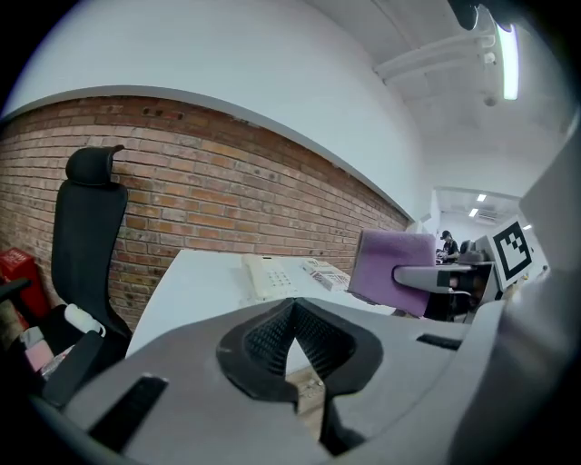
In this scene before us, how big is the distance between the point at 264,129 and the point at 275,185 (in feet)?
1.063

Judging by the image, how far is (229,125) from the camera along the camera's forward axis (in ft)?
1.808

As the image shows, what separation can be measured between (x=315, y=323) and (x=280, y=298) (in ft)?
1.087

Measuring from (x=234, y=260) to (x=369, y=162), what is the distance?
115.0 cm

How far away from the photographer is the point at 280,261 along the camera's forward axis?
76.1 centimetres

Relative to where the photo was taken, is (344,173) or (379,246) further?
(344,173)

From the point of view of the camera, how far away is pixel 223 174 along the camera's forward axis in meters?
0.599

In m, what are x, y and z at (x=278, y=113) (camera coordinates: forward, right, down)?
(0.524, -0.064, -0.559)

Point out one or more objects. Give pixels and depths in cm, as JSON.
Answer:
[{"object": "phone", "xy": [271, 276], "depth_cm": 45.2}]

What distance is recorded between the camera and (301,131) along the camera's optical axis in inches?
23.78

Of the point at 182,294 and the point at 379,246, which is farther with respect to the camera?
the point at 182,294

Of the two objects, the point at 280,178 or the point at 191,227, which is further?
the point at 280,178

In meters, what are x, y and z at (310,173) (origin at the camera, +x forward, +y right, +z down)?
(0.843, 0.123, -0.382)

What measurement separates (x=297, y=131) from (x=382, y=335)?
77.4cm

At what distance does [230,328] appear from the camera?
0.063 m

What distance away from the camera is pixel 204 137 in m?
0.511

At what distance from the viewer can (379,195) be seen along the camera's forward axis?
132.8cm

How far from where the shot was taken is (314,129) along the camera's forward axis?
2.088ft
